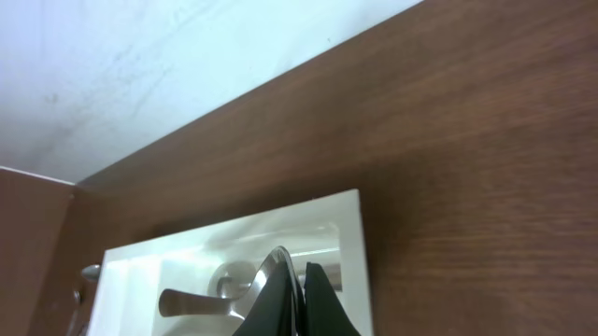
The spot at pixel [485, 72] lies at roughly 22cm from the camera.
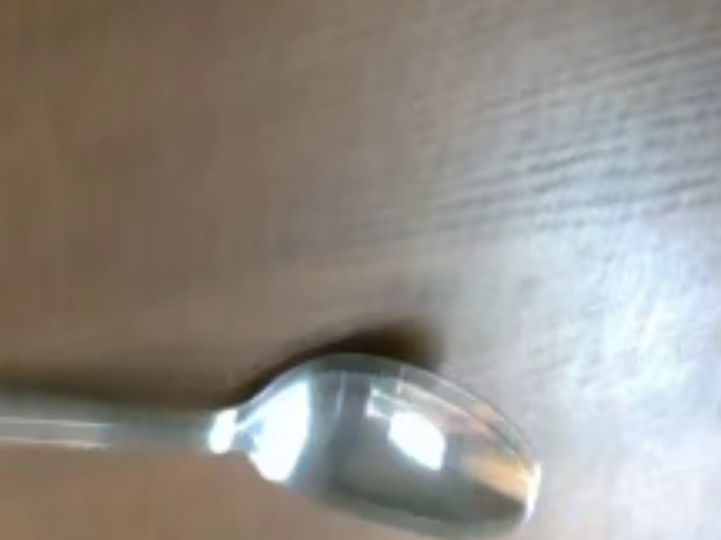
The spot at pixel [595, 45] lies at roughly 23cm from the camera.
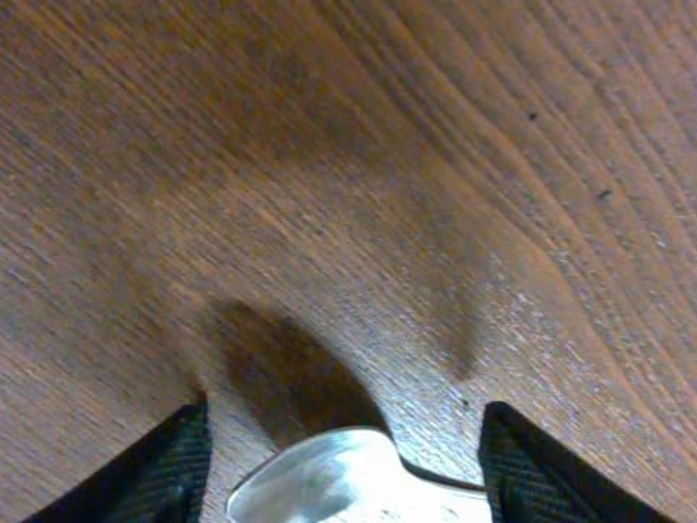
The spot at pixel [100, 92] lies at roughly 8cm from the camera.
